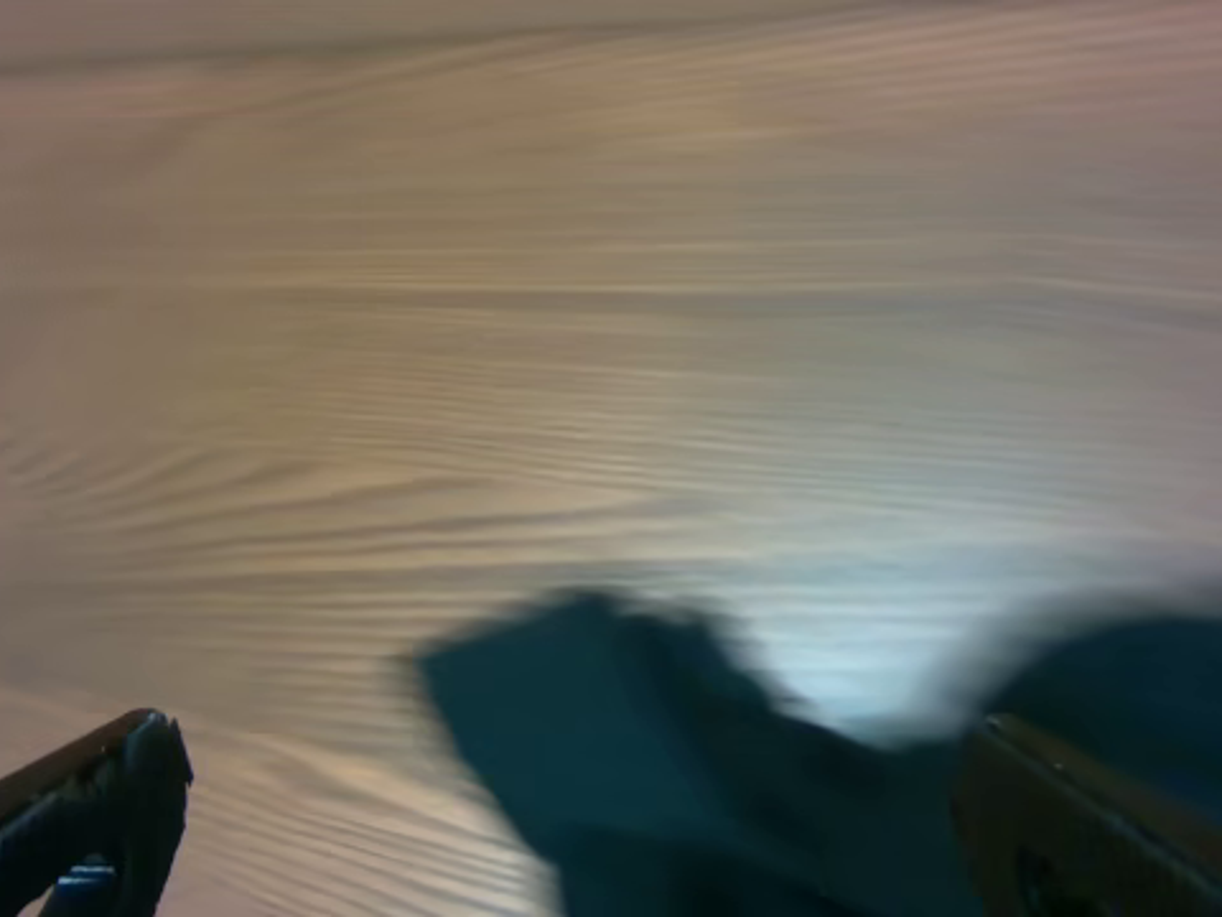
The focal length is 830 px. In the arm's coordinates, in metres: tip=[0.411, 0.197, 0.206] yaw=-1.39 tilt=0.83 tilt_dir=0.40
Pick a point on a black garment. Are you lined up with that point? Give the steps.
Black garment: at (703, 806)
Going straight down, the gripper lands at: (714, 776)
Offset right in the image ≈ -0.005 m
Offset up in the image ≈ -0.009 m
Image right, in the arm's axes = (cos(yaw), sin(yaw)) = (cos(-1.39), sin(-1.39)) = (0.180, -0.984)
Image up, in the arm's axes = (-sin(yaw), cos(yaw)) = (0.984, 0.180)
Move = offset right * image right + offset up * image up = -0.005 * (0.180, -0.984) + (-0.009) * (0.984, 0.180) = (-0.010, 0.003) m
Target = tip + move = (0.411, 0.197) + (-0.010, 0.003) = (0.401, 0.200) m
Length of the move = sqrt((-0.010)^2 + 0.003^2) = 0.010 m
Lined up (within 0.02 m)? 0.010 < 0.02, so yes
